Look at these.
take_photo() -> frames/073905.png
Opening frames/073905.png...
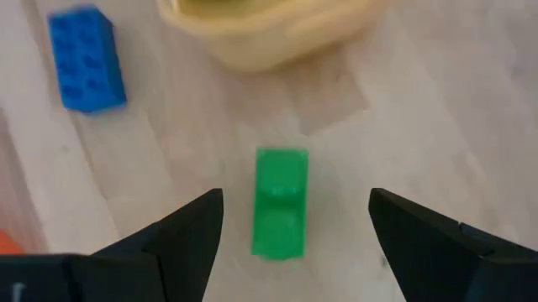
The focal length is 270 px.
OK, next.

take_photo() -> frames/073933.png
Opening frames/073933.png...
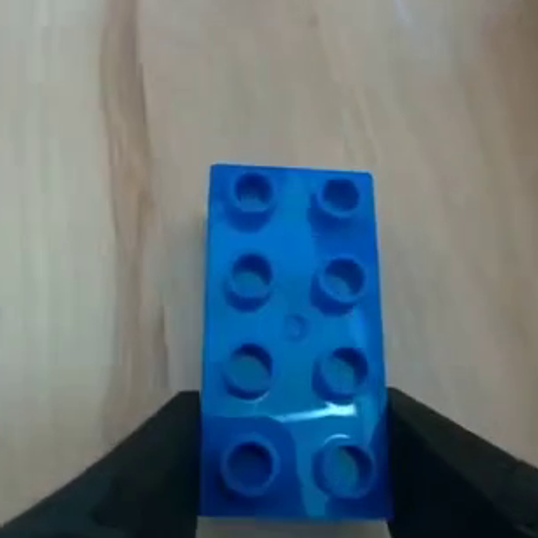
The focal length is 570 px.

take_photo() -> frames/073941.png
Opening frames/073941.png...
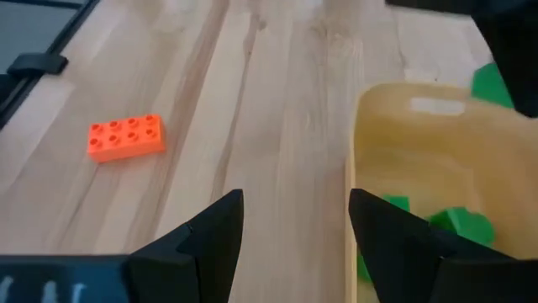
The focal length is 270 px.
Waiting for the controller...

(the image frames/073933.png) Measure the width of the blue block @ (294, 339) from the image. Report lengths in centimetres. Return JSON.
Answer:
{"answer_cm": 3.1}
